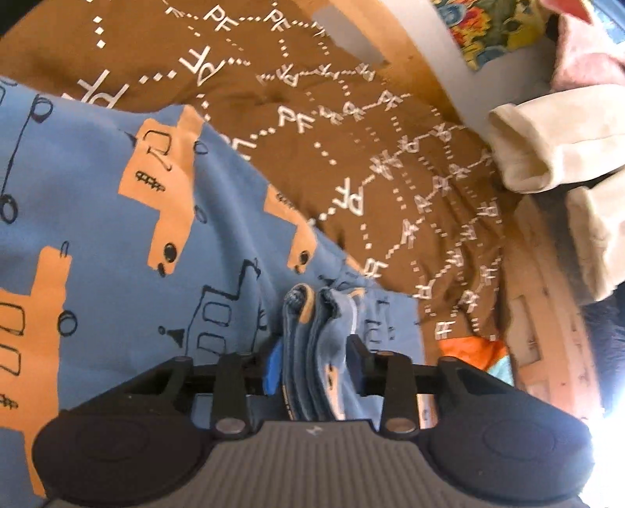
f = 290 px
<question>Identify the one closer to the camera: pixel (516, 61) or pixel (290, 41). Reply in plain English.</question>
<answer>That would be pixel (290, 41).</answer>
<question>If you stretched a string from pixel (290, 41) straight to pixel (233, 221), how long would it be? Reply in plain English.</question>
<answer>About 0.247 m, straight-line.</answer>
<question>For this photo, is pixel (168, 358) or pixel (233, 221) closer to the camera? Reply in plain English.</question>
<answer>Pixel (168, 358) is closer to the camera.</answer>
<question>Please give distance of pixel (481, 218) from pixel (188, 189). Reply in plain English.</question>
<answer>Close to 0.395 m.</answer>
<question>Determine the distance from pixel (168, 358) to pixel (516, 61). Reply in plain English.</question>
<answer>Straight line: 0.753 m.</answer>
<question>Pixel (188, 189) — depth? Reply in plain English.</question>
<answer>The camera is 0.135 m from pixel (188, 189).</answer>
<question>What distance separates pixel (481, 218) from the camera? Reply in plain English.</question>
<answer>It's about 0.376 m away.</answer>
